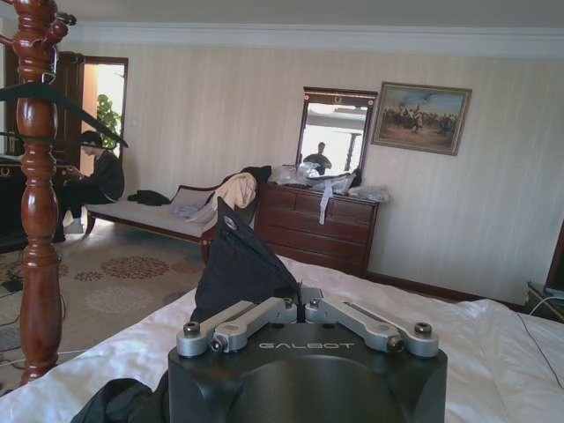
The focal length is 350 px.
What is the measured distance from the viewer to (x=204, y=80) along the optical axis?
13.320 ft

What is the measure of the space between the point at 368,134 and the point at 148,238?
9.020 ft

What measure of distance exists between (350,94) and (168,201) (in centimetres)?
253.7

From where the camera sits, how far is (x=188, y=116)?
418.6 centimetres

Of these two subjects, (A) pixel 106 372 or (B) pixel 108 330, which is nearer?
(A) pixel 106 372

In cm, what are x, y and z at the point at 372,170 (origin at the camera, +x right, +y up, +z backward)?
(97.3, 44.8, -355.7)

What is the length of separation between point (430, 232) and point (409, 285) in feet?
1.954

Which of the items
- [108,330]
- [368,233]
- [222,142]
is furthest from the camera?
[222,142]

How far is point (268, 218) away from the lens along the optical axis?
11.361 feet

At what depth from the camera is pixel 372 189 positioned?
3244 mm

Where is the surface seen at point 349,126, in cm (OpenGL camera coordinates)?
(73.2, 89.7, -353.1)

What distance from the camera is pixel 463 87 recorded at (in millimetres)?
3198

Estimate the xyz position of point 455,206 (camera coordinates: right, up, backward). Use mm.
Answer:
(1726, 72, -3345)

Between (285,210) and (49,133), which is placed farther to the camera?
(285,210)

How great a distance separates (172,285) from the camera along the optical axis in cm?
287.8

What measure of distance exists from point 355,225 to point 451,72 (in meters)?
1.701

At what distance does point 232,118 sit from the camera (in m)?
3.999

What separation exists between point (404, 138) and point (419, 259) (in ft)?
4.032

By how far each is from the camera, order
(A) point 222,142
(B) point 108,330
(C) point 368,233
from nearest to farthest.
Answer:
(B) point 108,330
(C) point 368,233
(A) point 222,142

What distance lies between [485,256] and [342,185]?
5.100ft

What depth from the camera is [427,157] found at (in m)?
3.372

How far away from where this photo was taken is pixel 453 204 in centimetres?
334.9

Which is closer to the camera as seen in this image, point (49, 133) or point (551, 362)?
point (49, 133)
